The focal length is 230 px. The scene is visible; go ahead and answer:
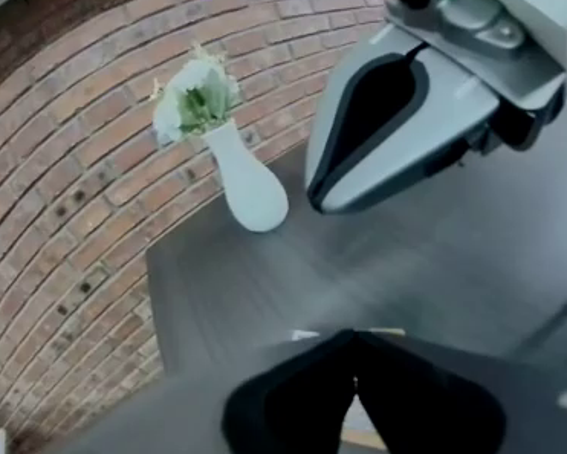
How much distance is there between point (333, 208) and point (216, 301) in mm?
311

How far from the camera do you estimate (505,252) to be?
20.5 centimetres

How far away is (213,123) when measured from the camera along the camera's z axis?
32.8cm

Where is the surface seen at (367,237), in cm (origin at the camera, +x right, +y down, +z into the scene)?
(12.5, 1.7, 33.0)

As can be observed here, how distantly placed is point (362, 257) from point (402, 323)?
110 millimetres

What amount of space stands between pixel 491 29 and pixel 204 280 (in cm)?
46.5

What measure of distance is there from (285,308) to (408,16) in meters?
0.322

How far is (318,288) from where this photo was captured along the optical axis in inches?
12.01

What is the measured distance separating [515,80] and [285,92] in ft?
2.171

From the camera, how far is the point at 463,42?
65mm

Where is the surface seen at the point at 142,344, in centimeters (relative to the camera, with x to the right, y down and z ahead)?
(-47.4, 37.9, 70.1)

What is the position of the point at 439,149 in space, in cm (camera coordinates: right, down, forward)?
(6.3, -3.3, 7.8)

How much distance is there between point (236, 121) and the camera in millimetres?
597

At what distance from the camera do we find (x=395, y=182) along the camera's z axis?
9.9 centimetres

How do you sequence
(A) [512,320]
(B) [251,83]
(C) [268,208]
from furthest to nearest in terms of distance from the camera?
(B) [251,83]
(C) [268,208]
(A) [512,320]

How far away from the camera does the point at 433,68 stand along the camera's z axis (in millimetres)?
79

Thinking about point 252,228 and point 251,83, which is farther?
point 251,83

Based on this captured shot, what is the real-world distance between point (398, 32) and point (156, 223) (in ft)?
2.136

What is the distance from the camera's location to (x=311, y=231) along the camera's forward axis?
39.2 centimetres

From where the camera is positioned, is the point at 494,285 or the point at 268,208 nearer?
the point at 494,285

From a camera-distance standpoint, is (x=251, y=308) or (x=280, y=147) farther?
(x=280, y=147)

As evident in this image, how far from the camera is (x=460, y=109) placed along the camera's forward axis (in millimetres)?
70

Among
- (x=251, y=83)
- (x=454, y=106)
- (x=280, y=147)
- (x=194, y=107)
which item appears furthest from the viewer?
(x=280, y=147)
